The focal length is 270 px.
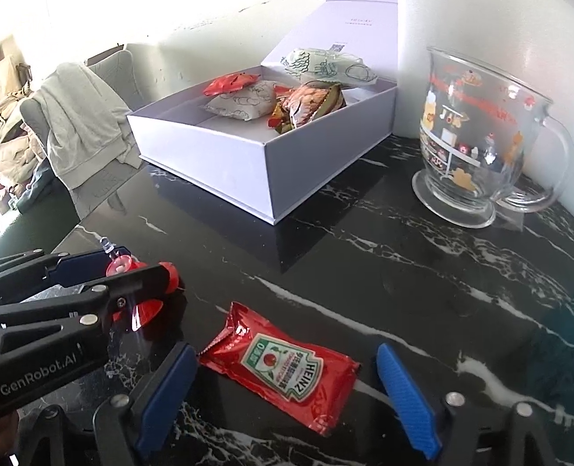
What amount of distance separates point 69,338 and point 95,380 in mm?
78

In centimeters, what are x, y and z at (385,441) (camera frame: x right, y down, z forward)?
(4.3, 8.8, 8.5)

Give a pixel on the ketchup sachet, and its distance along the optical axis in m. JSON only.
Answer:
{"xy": [284, 372], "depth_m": 0.105}

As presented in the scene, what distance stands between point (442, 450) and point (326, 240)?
0.450ft

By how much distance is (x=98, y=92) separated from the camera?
0.622 meters

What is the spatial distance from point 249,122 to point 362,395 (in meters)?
0.308

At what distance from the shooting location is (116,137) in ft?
2.281

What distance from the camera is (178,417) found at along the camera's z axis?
0.098 meters

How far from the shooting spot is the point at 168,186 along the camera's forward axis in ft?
0.773

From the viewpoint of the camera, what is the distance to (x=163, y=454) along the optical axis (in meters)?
0.083

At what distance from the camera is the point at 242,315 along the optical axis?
0.129 metres

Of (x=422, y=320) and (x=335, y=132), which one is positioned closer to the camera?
(x=422, y=320)

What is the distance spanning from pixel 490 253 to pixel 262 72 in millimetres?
385

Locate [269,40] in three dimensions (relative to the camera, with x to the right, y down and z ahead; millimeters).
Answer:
(-43, -504, 570)

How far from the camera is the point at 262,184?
16.5 cm

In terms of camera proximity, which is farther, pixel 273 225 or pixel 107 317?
pixel 273 225

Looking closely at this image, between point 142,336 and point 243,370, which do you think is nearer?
point 243,370

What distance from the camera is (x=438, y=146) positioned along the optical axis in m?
0.150
